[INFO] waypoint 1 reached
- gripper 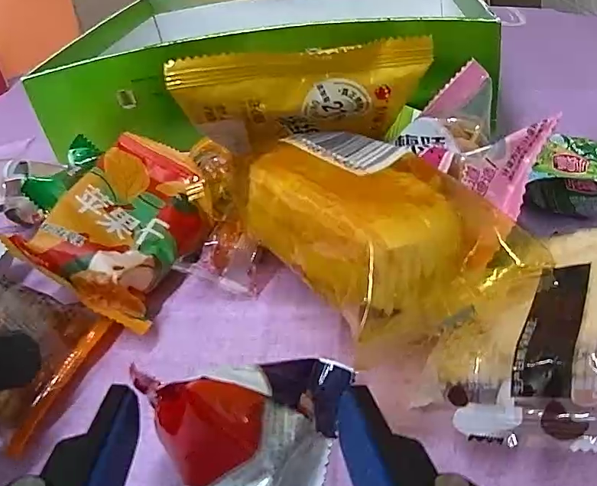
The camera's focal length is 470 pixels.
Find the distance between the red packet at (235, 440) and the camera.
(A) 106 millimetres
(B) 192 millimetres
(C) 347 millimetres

(A)

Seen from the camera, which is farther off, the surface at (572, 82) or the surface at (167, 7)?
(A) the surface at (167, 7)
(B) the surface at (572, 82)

(A)

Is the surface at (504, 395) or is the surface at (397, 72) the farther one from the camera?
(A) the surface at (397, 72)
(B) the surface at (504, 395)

(A)

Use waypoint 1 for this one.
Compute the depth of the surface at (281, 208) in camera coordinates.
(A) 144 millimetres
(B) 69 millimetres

(A)

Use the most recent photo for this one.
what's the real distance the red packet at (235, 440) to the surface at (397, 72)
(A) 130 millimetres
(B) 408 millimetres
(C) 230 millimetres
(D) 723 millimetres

(A)

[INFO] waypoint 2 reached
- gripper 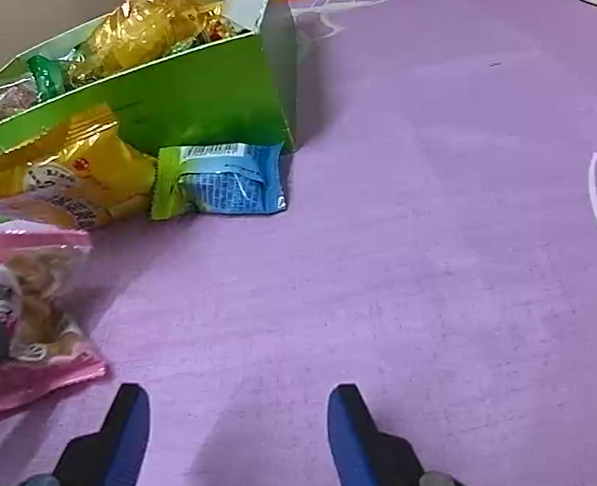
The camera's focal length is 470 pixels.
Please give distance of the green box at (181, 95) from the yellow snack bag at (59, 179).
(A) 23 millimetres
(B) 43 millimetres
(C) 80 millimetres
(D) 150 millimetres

(C)

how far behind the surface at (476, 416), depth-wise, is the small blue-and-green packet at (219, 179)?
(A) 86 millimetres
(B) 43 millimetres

(A)

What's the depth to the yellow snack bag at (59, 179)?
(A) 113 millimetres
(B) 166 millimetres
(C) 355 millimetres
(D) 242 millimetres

(B)

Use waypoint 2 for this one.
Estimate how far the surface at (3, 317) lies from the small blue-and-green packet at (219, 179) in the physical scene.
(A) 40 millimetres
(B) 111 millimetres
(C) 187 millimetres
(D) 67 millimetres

(B)

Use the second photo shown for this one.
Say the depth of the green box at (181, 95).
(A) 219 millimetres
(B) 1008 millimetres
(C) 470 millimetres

(A)

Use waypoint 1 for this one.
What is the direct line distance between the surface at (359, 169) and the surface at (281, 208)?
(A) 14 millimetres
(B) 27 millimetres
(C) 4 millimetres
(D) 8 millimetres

(B)

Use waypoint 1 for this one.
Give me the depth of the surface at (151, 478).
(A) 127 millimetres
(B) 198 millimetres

(A)

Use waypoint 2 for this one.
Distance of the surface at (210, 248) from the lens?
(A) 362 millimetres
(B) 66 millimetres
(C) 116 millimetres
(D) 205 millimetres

(D)

